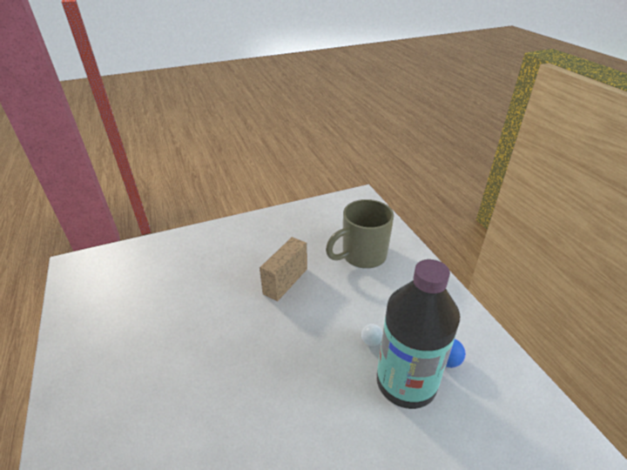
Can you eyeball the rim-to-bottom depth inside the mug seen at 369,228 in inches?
approximately 2.7 inches
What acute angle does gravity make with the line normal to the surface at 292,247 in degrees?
approximately 0°
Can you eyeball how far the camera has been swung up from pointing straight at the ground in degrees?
approximately 51°
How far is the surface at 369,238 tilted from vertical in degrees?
approximately 1°
